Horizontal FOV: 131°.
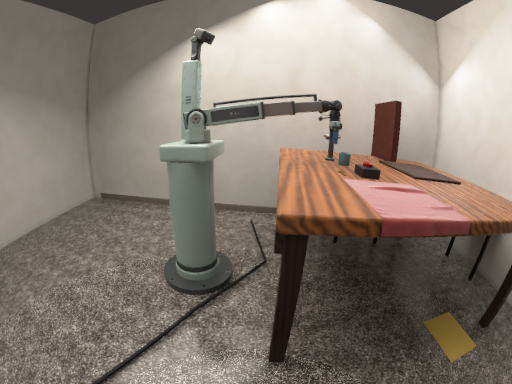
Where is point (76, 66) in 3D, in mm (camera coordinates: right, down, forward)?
(-2363, -1652, 1942)

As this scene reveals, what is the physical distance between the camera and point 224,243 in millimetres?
1846

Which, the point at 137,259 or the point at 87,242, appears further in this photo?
the point at 87,242

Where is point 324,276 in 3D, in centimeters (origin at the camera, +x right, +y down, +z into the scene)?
(47.8, 59.0, 143.8)

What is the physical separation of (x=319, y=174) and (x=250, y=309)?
825mm

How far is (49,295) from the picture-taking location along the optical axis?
0.920m

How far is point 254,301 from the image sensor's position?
1211mm

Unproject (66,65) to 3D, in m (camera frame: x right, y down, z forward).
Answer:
(-2.384, -1.591, 1.770)

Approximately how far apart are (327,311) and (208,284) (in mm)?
730

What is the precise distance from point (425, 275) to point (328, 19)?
2587 millimetres

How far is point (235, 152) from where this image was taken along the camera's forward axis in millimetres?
2341

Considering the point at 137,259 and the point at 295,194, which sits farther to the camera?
the point at 137,259

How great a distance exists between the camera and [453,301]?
99.1cm

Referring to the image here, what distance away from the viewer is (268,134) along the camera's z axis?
224.7 cm

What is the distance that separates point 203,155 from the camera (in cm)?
107.1

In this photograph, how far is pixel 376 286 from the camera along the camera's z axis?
1.290 m

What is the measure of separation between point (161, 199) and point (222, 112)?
187.1cm

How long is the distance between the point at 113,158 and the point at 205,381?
109.25 inches

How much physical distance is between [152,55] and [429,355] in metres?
3.517

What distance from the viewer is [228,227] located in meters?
2.136

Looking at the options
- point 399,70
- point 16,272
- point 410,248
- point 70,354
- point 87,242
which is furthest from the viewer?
point 399,70

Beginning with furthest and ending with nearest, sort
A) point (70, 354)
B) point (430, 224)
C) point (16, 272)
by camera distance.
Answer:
point (16, 272), point (70, 354), point (430, 224)
